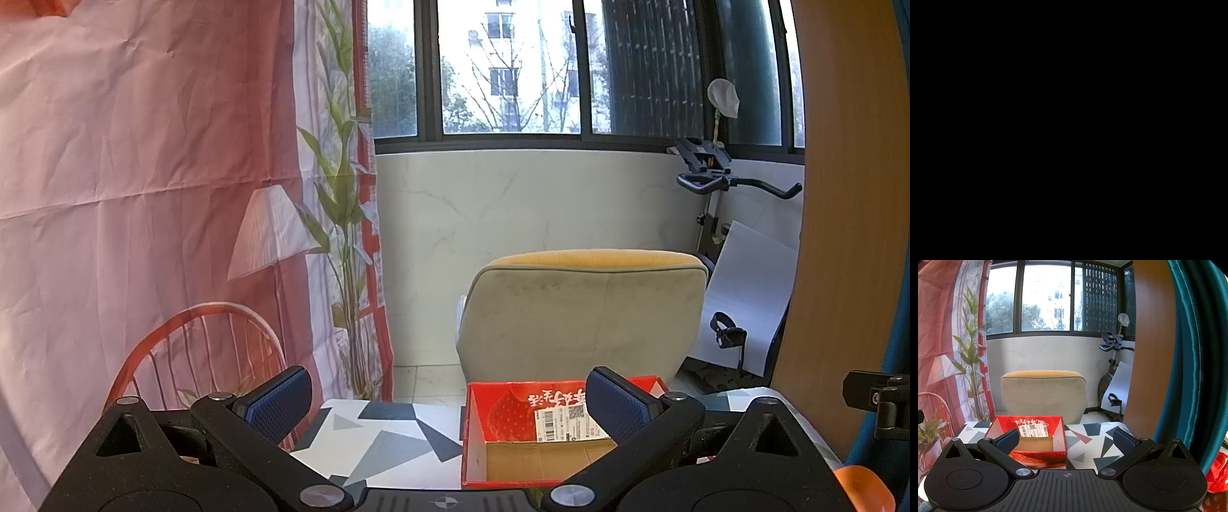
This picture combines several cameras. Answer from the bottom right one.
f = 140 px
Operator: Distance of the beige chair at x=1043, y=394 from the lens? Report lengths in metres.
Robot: Roughly 0.676 metres.
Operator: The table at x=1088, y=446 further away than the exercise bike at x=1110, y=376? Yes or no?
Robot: no
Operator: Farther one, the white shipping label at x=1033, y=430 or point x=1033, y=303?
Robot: Farther: point x=1033, y=303
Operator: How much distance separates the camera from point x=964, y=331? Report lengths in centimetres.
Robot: 66.4 centimetres, roughly.
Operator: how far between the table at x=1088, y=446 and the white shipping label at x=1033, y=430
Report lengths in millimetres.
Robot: I get 270 millimetres.
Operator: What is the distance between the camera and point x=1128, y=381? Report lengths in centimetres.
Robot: Close to 141.3 centimetres.
